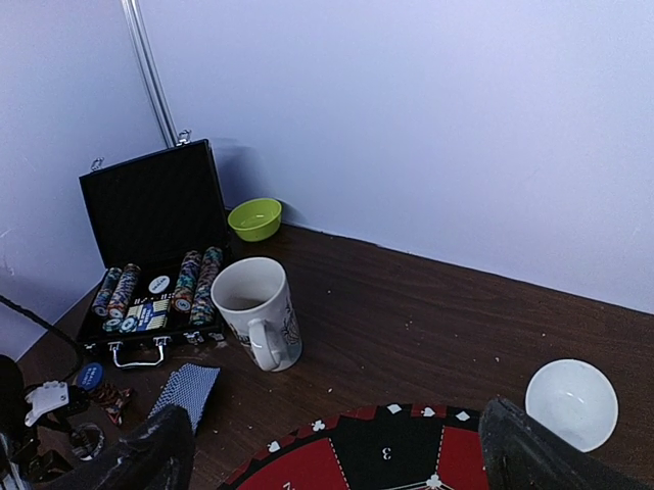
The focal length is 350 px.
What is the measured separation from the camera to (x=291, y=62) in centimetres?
51.8

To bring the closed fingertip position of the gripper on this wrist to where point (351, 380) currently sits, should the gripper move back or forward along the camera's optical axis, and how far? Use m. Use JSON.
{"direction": "forward", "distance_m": 0.333}

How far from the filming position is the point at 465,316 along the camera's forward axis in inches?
18.67

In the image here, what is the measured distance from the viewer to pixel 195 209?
0.631m

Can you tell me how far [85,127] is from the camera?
0.610 m

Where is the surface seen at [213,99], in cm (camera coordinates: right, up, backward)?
(-25.0, 30.1, -66.1)

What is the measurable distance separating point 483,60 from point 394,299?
0.367 metres

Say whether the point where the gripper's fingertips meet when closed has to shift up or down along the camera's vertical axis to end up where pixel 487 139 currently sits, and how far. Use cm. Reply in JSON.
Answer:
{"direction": "up", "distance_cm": 19.5}

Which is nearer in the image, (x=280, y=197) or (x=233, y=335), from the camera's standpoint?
(x=233, y=335)

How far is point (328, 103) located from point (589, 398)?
1.836 feet

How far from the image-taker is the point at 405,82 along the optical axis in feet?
1.459

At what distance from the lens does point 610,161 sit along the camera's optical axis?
0.340m

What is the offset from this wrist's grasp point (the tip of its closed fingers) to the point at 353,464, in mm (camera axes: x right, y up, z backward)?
(22, -193, -239)

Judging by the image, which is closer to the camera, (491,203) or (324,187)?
(491,203)

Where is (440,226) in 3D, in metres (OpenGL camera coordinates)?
(0.178, 0.026, -0.548)

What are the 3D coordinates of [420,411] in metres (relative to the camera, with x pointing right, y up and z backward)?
(0.105, -0.202, -0.370)

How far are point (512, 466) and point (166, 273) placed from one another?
68.2cm

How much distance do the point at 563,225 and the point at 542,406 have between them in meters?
0.258

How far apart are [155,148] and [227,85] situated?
0.308m

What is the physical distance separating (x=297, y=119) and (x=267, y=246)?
9.99 inches

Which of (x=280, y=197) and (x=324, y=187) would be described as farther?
(x=280, y=197)

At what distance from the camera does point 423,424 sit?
1.170 ft

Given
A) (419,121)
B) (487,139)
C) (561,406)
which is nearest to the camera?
(561,406)

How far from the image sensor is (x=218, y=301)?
1.266 feet

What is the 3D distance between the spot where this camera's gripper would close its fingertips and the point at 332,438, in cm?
31.9

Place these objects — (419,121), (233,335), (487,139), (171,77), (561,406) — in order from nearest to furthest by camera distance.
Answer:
(561,406) < (487,139) < (419,121) < (233,335) < (171,77)

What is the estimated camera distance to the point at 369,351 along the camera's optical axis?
457mm
